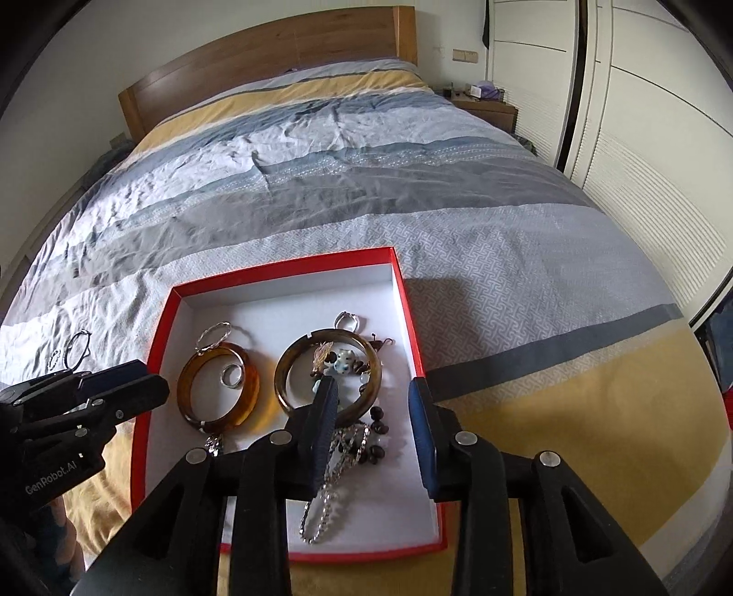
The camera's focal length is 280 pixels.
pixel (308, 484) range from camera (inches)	2.4
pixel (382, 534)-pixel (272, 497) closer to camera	pixel (272, 497)
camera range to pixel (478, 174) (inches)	14.1
